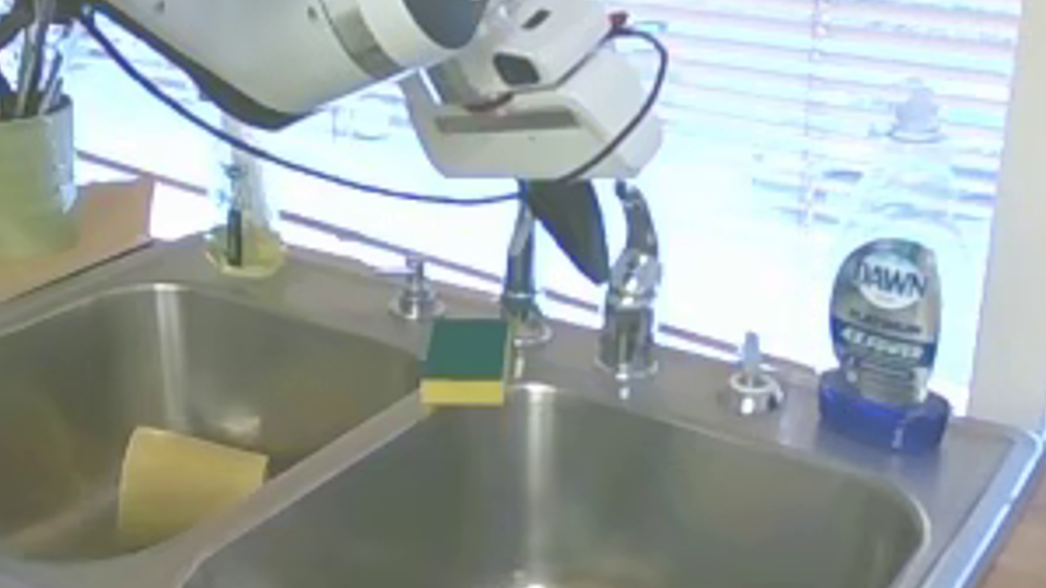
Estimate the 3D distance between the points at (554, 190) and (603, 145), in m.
0.086
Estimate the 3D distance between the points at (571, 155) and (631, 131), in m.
0.051
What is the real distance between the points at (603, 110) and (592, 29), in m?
0.049
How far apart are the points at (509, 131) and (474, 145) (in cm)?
4.3
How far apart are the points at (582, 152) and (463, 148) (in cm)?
11.4
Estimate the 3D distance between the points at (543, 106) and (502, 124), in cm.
4.9
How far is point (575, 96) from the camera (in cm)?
81.7
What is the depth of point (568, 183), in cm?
90.7
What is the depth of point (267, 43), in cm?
76.0
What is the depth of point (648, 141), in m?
0.842
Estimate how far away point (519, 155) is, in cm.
90.7
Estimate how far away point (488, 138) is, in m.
0.918
